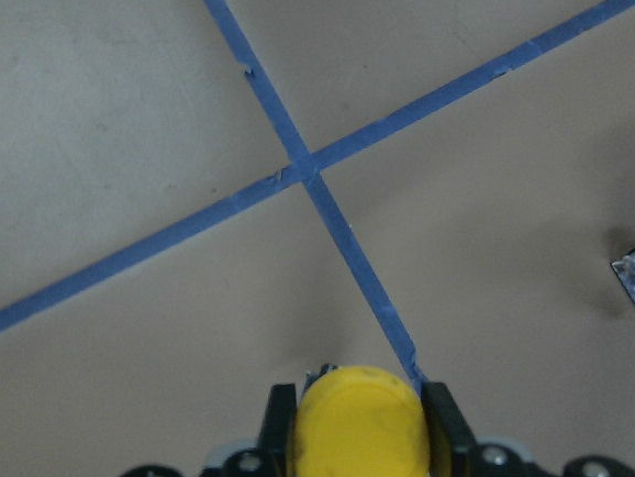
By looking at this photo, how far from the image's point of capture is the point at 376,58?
0.263m

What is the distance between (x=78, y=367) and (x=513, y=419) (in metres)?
0.209

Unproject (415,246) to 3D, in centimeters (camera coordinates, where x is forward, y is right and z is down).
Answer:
(25.2, 4.9, 0.4)

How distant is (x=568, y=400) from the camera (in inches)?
9.57

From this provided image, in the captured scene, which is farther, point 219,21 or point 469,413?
point 219,21

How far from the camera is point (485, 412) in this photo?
0.243m

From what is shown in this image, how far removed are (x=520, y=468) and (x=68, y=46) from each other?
27.5cm

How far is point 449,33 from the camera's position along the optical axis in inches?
10.40

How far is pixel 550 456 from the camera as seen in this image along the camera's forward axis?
9.47 inches

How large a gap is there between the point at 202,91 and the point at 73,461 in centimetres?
19.0

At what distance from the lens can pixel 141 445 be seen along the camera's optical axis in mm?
242

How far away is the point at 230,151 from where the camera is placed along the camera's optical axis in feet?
0.845

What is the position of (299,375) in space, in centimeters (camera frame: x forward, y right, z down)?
(24.6, -0.9, 6.6)

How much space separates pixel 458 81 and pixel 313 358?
158 mm

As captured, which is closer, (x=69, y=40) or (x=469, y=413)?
(x=469, y=413)

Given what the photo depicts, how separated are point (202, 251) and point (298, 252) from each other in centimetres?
4.7

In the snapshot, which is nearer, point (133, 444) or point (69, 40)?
point (133, 444)

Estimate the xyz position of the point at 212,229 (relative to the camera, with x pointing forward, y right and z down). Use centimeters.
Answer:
(25.3, -5.2, -0.5)

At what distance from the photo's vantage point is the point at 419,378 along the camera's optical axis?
245 mm

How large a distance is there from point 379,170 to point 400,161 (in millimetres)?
12

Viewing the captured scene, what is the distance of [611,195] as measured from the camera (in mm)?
254
